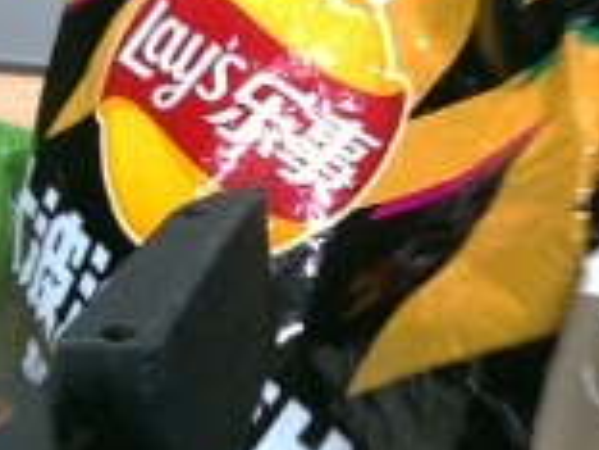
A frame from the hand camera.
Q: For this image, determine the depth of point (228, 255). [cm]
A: 8.8 centimetres
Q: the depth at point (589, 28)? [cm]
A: 11.9 centimetres
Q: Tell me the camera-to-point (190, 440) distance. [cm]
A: 7.8 centimetres
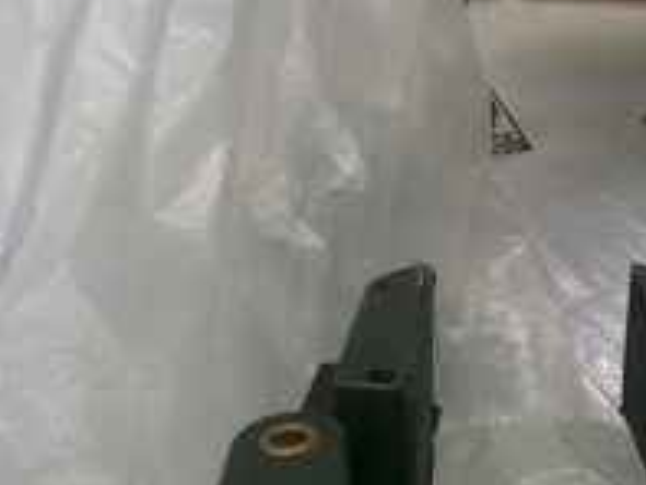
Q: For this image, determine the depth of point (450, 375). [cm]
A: 9.9 centimetres
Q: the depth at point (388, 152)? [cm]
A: 13.1 centimetres
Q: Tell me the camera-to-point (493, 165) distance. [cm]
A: 13.8 centimetres
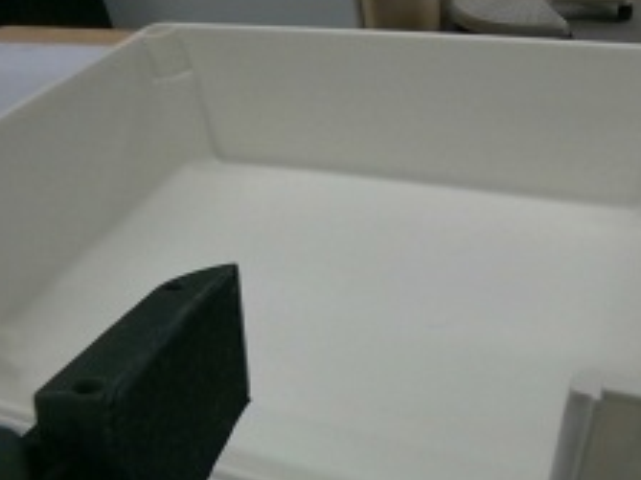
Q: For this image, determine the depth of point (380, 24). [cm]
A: 159.3 centimetres
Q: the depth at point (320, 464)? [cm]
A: 21.4 centimetres
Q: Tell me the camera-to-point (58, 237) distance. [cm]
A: 32.4 centimetres
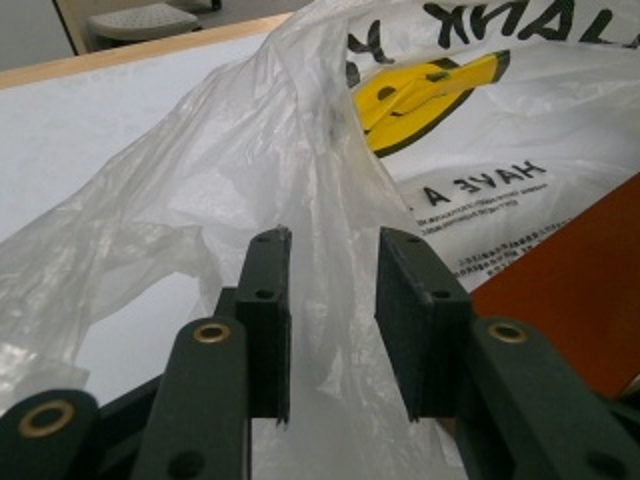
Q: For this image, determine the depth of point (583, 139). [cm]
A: 25.4 centimetres
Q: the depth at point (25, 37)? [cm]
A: 110.5 centimetres
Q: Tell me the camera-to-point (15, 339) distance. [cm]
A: 19.8 centimetres
